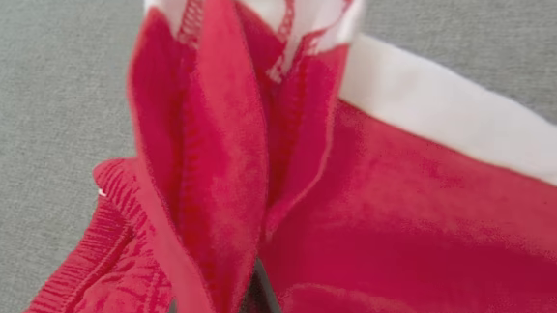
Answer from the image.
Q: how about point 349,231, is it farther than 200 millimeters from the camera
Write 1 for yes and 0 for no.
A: 0
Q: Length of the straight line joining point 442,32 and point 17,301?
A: 210 millimeters or so.
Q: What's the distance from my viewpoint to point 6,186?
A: Somewhere near 230 millimeters.
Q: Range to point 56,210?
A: About 211 millimeters from the camera.
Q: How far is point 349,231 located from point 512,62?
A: approx 95 millimeters
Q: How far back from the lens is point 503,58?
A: Close to 185 millimeters.
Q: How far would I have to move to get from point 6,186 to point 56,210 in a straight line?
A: Estimated: 41 millimeters.
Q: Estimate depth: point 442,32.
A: I'd estimate 199 millimeters.
